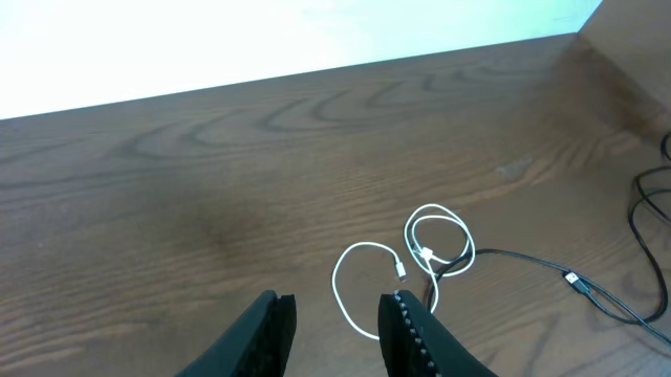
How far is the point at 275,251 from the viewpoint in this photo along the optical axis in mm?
439

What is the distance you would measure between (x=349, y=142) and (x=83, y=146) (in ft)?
1.272

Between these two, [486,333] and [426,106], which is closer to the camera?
[486,333]

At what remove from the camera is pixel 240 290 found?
1.332ft

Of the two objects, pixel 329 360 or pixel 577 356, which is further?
pixel 577 356

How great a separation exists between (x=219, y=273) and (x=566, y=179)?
589mm

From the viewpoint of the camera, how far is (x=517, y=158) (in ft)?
1.981

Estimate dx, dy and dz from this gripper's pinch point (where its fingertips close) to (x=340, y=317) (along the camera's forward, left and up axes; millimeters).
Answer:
(312, -3, -121)

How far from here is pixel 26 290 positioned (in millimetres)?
369

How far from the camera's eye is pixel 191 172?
48.1cm

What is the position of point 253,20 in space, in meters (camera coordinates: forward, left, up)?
(0.513, 0.129, 0.255)

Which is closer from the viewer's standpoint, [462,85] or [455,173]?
[455,173]

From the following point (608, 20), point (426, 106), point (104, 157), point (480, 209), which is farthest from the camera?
point (608, 20)

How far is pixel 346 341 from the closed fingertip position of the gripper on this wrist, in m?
0.332

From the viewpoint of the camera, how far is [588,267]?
19.86 inches

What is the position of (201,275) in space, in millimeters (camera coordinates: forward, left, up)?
(407, 163, -105)

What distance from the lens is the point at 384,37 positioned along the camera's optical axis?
0.643 meters

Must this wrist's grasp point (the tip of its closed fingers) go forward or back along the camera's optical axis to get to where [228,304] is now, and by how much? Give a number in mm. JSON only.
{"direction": "forward", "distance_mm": 300}

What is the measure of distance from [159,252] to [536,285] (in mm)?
502

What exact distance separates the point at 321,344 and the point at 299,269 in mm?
92

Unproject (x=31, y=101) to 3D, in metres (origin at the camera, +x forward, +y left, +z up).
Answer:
(0.478, 0.434, 0.124)

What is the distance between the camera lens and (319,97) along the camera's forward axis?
60.4 cm

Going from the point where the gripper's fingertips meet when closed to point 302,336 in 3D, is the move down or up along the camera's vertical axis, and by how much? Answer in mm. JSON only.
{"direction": "down", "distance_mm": 136}

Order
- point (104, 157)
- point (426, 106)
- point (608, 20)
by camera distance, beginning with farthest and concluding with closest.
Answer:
point (608, 20) → point (426, 106) → point (104, 157)

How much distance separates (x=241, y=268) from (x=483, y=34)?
710 millimetres

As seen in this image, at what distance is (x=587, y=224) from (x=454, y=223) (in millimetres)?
237

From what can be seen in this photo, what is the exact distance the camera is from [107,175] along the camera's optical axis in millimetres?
458
